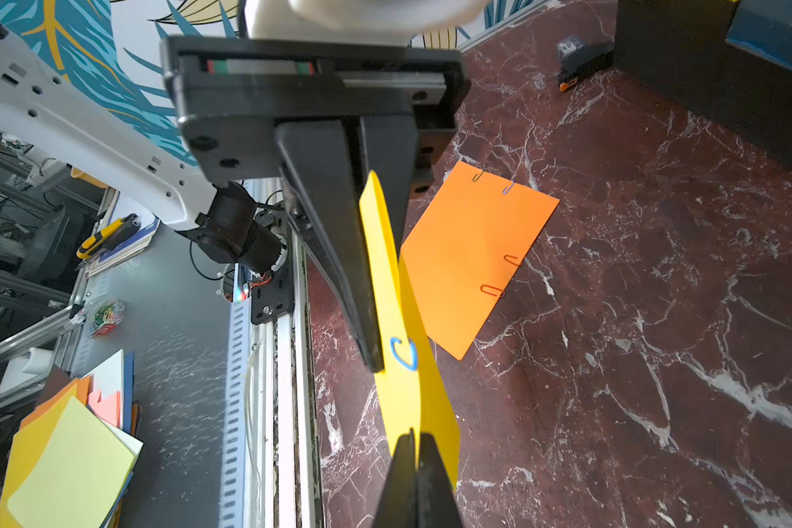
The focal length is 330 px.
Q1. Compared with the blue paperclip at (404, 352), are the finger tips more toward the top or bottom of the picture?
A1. bottom

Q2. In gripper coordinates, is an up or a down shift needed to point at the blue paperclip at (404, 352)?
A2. up

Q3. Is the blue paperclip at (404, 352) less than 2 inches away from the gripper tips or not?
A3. yes

